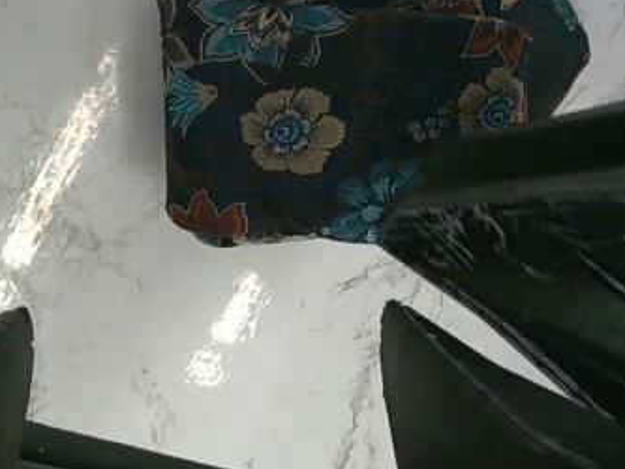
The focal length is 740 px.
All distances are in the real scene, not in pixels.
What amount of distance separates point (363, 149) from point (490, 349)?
0.200 meters

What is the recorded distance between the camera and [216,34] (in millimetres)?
195

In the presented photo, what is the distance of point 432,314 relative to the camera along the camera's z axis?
339 mm

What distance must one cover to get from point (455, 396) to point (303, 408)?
22.4 centimetres

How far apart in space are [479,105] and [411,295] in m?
0.136

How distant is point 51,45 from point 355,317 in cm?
16.9

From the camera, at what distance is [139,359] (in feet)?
0.888

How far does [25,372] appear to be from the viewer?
13.7 centimetres

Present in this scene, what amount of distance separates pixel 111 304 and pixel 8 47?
0.315 ft

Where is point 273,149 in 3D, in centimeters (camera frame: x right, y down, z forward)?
(-1.1, -2.3, 19.9)

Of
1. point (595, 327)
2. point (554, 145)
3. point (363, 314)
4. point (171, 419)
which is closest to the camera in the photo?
point (595, 327)

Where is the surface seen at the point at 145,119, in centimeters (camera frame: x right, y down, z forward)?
(-5.4, -3.7, 23.5)

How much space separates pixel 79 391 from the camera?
0.263 meters

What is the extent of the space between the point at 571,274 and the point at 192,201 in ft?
0.336

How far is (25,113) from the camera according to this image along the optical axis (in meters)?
0.214

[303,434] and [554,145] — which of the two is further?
[303,434]

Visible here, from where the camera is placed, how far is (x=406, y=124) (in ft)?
0.656

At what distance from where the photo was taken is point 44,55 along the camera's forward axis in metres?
0.211

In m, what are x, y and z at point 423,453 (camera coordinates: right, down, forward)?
(0.018, 0.035, 0.122)

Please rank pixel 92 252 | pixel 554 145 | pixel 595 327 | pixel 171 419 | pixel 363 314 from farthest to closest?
pixel 363 314 > pixel 171 419 > pixel 92 252 > pixel 554 145 > pixel 595 327

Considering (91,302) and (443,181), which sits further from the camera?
(91,302)

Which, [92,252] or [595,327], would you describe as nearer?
[595,327]

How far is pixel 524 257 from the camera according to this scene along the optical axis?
152 millimetres
